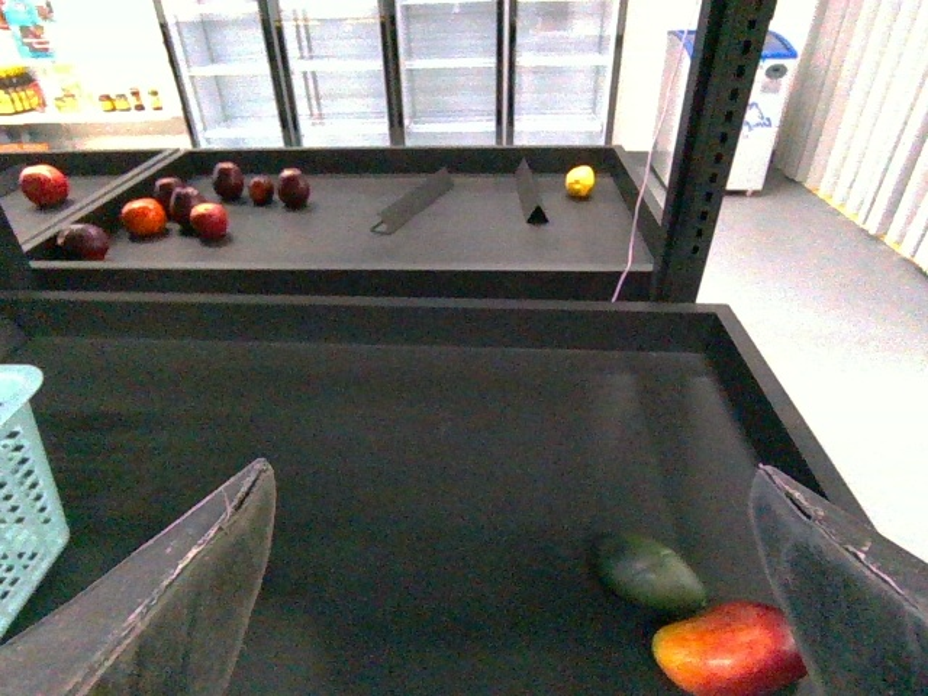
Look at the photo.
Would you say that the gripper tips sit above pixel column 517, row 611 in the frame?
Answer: Yes.
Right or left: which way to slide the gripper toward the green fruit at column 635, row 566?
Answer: It's right for the green fruit at column 635, row 566.
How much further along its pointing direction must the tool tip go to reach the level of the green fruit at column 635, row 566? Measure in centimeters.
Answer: About 26.1 cm, forward only.
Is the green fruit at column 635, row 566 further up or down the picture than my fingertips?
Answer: The green fruit at column 635, row 566 is further down in the picture.
